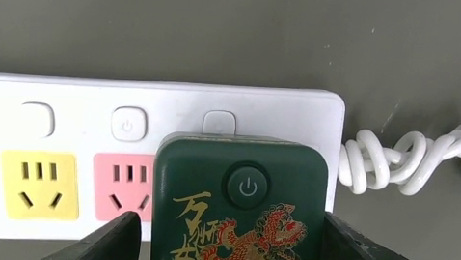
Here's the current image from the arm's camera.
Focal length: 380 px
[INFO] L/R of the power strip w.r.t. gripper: left
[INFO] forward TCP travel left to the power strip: 1.3 in
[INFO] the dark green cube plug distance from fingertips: 1.0 in
